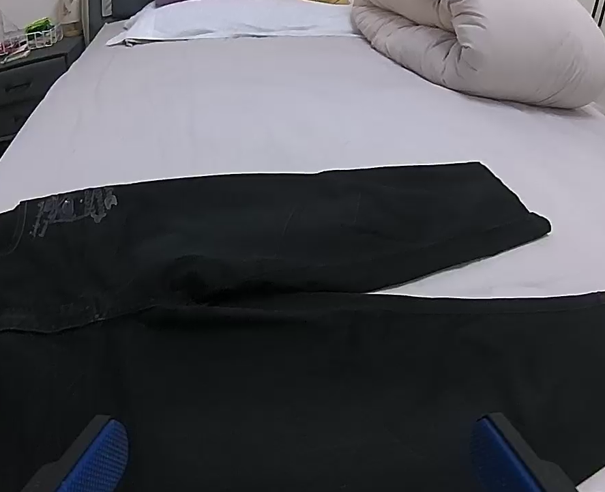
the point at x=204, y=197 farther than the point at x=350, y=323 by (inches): 5.1
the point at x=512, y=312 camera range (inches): 14.9
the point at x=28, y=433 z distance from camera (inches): 9.7
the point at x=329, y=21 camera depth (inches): 56.8
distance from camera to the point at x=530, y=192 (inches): 23.2
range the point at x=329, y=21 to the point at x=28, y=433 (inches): 62.3
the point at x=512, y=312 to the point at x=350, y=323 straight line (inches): 6.6
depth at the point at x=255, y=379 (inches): 12.1
